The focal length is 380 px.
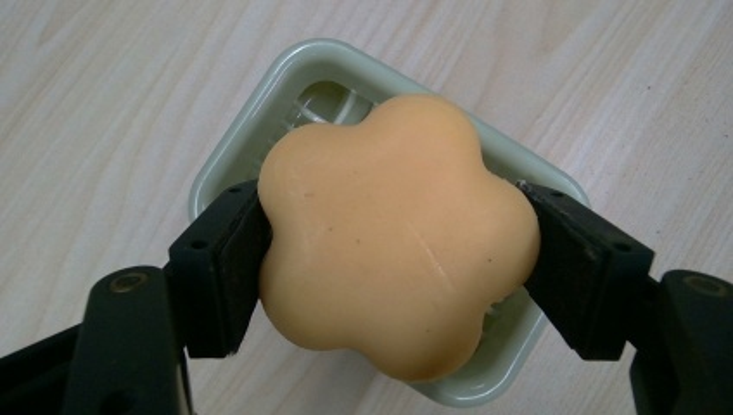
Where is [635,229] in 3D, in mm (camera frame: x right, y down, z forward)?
(109, 9, 151)

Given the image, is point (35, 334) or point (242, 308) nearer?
point (242, 308)

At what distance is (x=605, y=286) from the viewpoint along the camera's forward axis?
0.229 ft

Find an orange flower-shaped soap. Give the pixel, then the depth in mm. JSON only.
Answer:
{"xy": [393, 234], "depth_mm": 77}

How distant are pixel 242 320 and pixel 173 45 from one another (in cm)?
14.2

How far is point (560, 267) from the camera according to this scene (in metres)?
0.08

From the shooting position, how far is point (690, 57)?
0.16 meters

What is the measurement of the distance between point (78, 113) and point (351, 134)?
14.8 centimetres

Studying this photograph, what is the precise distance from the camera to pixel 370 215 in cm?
7.8

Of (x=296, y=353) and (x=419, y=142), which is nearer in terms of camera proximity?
(x=419, y=142)

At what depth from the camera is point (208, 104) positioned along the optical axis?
6.36 inches

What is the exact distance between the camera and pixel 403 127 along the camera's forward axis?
83 millimetres

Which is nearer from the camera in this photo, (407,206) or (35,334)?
(407,206)

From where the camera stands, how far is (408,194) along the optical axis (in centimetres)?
7.9

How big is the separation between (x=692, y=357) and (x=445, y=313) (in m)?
0.04

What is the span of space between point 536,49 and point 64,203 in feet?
0.70

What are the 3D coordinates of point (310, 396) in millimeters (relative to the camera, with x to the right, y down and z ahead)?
(-22, 75, 148)

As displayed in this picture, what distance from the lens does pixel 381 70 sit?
0.438ft

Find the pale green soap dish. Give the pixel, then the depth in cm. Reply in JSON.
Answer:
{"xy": [260, 130], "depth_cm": 13.4}
